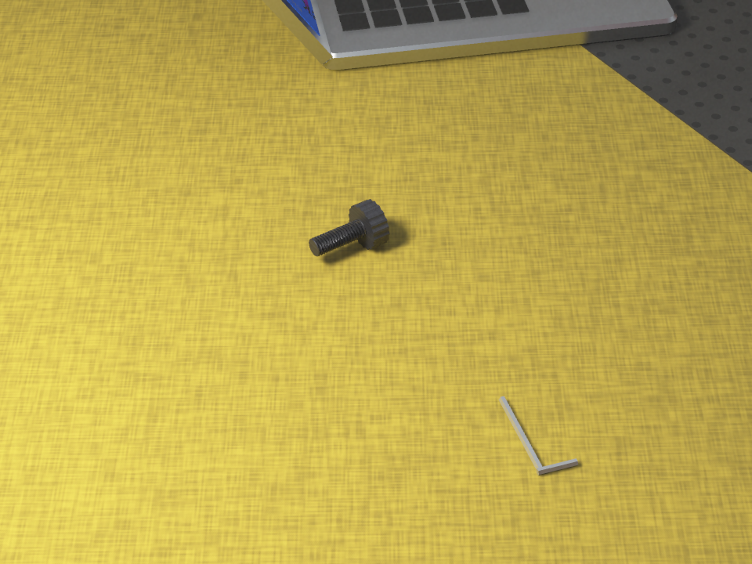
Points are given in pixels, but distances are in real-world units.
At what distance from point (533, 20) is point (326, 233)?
0.757ft

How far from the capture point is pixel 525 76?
1.036 meters

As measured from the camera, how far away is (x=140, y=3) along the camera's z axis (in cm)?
110.3

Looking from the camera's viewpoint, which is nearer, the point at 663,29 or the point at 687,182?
the point at 687,182

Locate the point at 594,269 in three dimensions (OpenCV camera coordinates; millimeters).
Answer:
(109, -6, 905)

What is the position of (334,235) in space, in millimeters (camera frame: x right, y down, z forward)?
(-21, -23, 902)

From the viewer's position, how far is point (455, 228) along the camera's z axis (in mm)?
931

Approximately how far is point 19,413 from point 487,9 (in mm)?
396

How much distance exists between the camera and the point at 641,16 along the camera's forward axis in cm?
105.9

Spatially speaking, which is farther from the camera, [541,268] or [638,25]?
[638,25]

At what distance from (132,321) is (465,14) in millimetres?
307

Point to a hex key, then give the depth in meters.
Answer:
(529, 447), 0.806 meters

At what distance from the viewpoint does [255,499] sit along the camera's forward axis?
2.587ft

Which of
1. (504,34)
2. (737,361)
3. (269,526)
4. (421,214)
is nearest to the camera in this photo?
(269,526)

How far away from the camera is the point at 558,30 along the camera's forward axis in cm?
104.9

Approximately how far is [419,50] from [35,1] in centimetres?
24.6

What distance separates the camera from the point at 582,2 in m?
1.072

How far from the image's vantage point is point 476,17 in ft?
3.480
